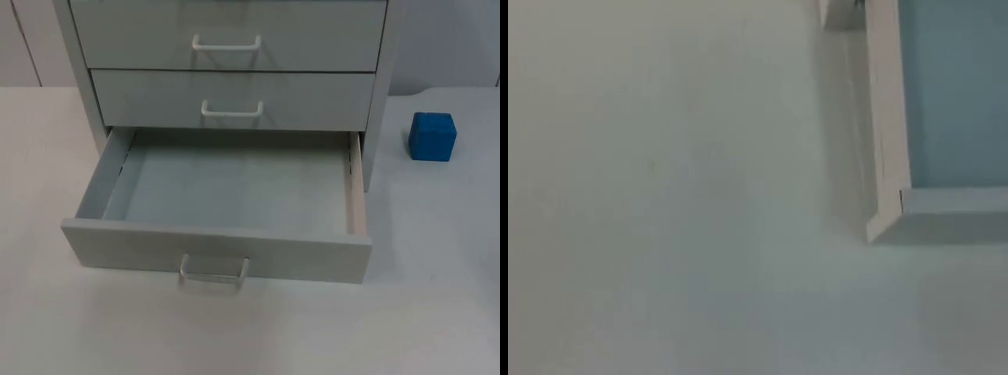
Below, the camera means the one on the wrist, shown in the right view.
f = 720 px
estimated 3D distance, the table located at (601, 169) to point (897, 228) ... 165 mm
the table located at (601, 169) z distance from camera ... 399 mm
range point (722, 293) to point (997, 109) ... 181 mm
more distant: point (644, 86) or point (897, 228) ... Point (644, 86)
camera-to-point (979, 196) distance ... 313 mm
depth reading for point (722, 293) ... 374 mm
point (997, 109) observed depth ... 400 mm
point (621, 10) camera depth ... 439 mm
